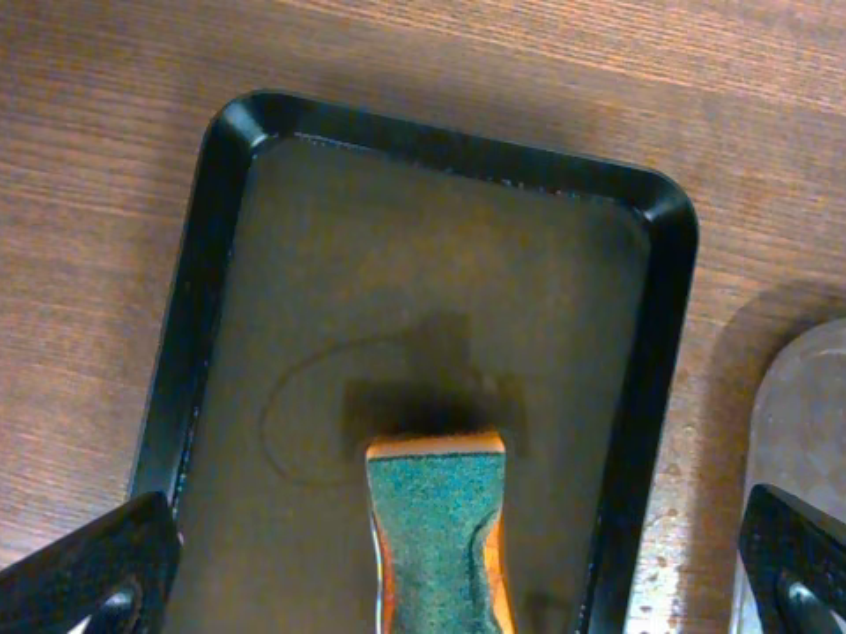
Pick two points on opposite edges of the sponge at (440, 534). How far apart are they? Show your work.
Real size ≈ 4.5 cm
Edge pixels: (374, 538), (501, 532)
Size in the image = sqrt((501 - 374)^2 + (538 - 532)^2) = 127 px
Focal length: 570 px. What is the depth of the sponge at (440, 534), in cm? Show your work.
Depth = focal length * real size / size in the image = 570 * 4.5 / 127 = 20.2 cm
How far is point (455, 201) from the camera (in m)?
0.250
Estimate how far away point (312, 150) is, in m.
0.248
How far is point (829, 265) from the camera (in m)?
0.260
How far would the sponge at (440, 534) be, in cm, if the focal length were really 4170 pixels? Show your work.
Depth = focal length * real size / size in the image = 4170 * 4.5 / 127 = 147.8 cm
